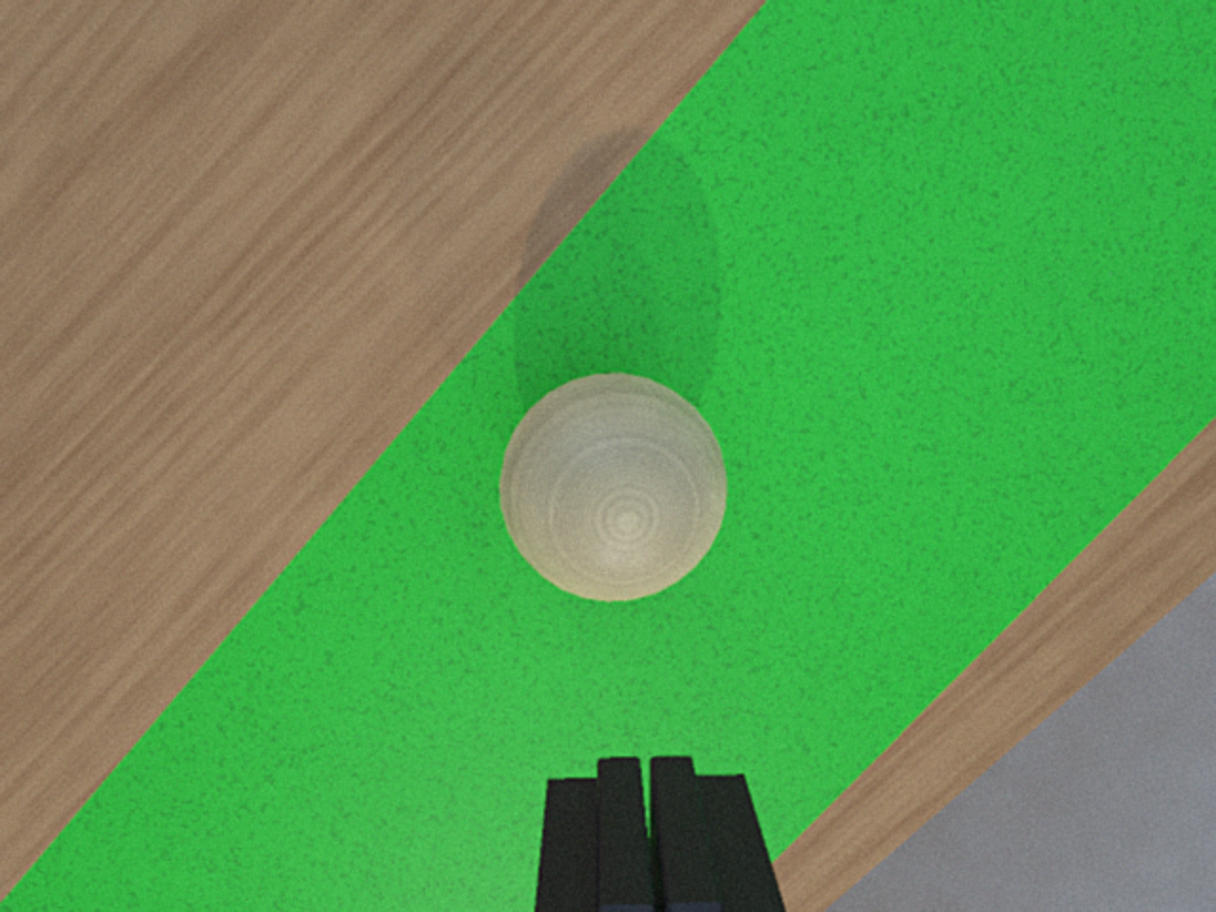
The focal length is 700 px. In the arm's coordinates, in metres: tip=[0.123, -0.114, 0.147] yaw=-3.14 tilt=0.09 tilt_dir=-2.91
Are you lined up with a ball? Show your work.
Ball: pixel (612, 487)
Going straight down, the gripper lands at: (585, 549)
Error right in the picture ≈ 0.007 m
Error up in the picture ≈ 0.017 m
Picture right, in the arm's axes = (cos(yaw), sin(yaw)) = (cos(-3.14), sin(-3.14)) = (-1.000, -0.002)
Picture up, in the arm's axes = (-sin(yaw), cos(yaw)) = (0.002, -1.000)
Move = error right × picture right + error up × picture up = 0.007 × (-1.000, -0.002) + 0.017 × (0.002, -1.000) = (-0.007, -0.017) m
New position = tip + move = (0.123, -0.114) + (-0.007, -0.017) = (0.116, -0.131) m
Distance to move = √((-0.007)² + (-0.017)²) = 0.018 m
Lined up (within 0.02 m)? 0.018 < 0.02, so yes
